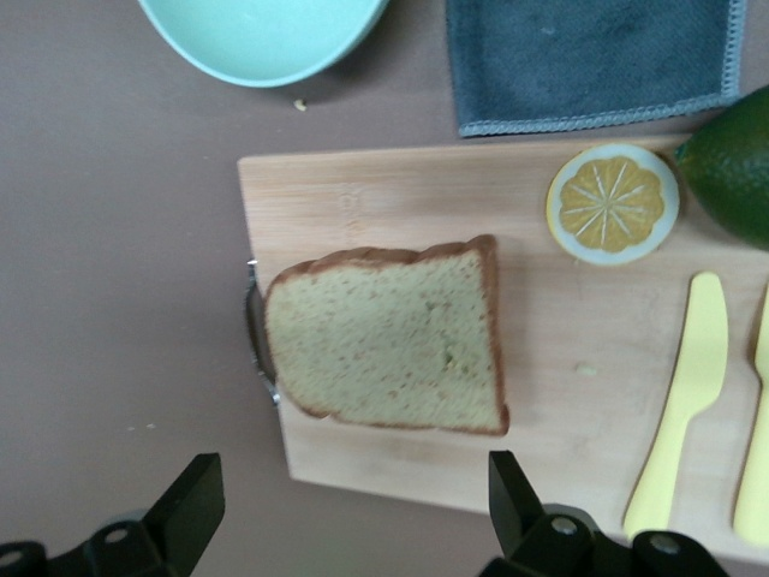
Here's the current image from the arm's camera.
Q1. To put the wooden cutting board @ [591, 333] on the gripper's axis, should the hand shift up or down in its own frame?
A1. Up.

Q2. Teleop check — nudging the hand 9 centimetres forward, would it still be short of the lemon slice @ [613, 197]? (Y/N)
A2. N.

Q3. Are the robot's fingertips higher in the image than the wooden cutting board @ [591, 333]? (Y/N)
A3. N.

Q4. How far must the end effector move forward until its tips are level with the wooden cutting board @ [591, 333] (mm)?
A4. 89 millimetres.

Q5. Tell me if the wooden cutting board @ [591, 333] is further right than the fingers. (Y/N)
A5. Y.

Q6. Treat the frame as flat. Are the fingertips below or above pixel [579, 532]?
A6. Above.

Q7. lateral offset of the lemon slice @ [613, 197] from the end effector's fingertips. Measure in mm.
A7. Right 120 millimetres.

